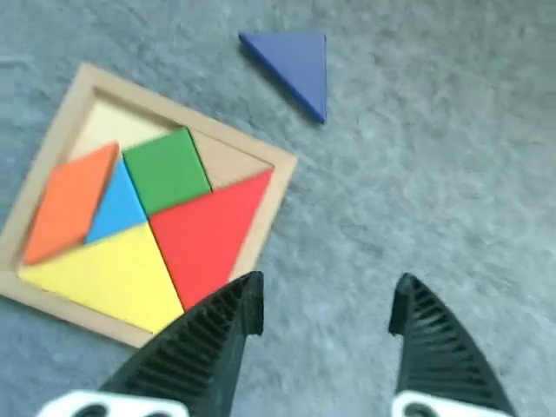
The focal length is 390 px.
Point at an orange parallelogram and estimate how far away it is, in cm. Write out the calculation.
Position in the image: (70, 204)
Edges: (43, 192), (94, 212)
Span in the image = √((94 - 43)² + (212 - 192)²) = 55 px
Physical span ≈ 2.6 cm
Depth = focal length · physical span / span in the image = 390 · 2.6 / 55 = 18.4 cm
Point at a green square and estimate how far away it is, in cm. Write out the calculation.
Position in the image: (166, 169)
Edges: (133, 184), (199, 158)
Span in the image = √((199 - 133)² + (184 - 158)²) = 71 px
Physical span ≈ 3.5 cm
Depth = focal length · physical span / span in the image = 390 · 3.5 / 71 = 19.2 cm
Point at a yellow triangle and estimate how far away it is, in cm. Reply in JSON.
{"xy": [105, 274], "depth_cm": 19.4}
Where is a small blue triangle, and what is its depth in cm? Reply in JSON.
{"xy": [117, 204], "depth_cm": 19.6}
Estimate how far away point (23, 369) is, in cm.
19.7
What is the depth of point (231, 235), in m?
0.201
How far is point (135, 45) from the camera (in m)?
0.211
